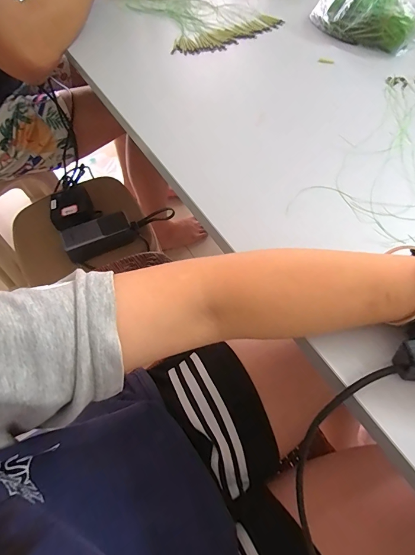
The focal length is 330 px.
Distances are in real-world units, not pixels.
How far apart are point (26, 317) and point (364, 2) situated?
58.8 centimetres

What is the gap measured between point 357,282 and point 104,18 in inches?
25.07

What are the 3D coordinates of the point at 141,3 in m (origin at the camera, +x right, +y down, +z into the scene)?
(-0.126, -0.517, 0.552)

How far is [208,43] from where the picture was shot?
18.55 inches

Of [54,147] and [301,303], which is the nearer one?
[301,303]

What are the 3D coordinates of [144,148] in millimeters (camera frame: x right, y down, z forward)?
(-182, -375, 902)

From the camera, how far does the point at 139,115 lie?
79.8cm

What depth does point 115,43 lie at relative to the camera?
23.53 inches

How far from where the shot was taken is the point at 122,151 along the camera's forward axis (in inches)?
37.33

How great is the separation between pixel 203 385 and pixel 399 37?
571 mm

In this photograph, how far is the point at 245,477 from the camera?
45.6 cm

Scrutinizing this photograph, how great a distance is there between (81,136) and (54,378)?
2.632 ft

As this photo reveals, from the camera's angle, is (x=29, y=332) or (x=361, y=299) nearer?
(x=29, y=332)

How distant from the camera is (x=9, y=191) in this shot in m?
1.299

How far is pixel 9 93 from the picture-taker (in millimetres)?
689

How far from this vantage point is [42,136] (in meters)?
0.739

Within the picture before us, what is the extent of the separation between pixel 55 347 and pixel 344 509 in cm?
39.8

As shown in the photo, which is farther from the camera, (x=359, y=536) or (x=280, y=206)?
(x=280, y=206)

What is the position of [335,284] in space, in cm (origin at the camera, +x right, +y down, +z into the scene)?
(8.6, 0.2, 22.9)

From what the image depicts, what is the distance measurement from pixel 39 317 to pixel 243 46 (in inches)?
20.22

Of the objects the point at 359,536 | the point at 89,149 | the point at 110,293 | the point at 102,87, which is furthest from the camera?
the point at 89,149

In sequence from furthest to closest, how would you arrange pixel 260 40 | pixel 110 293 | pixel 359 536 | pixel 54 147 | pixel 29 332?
pixel 54 147 → pixel 260 40 → pixel 359 536 → pixel 110 293 → pixel 29 332

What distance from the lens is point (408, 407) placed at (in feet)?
0.811
